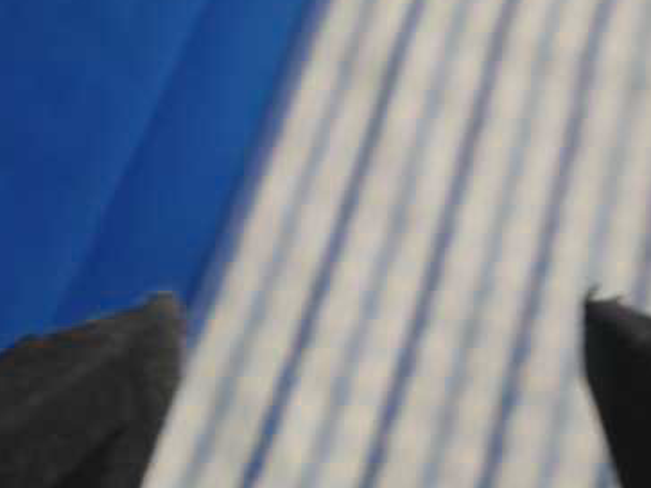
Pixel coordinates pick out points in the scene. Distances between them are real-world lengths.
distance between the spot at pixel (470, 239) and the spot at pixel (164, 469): 9.1 centimeters.
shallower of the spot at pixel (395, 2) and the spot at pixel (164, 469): The spot at pixel (164, 469).
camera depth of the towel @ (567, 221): 27.6 centimeters.
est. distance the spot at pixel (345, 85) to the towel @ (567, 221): 6.8 centimeters.
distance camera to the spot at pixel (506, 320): 26.5 centimeters.
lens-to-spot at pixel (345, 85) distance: 29.9 centimeters.
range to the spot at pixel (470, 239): 27.6 centimeters.
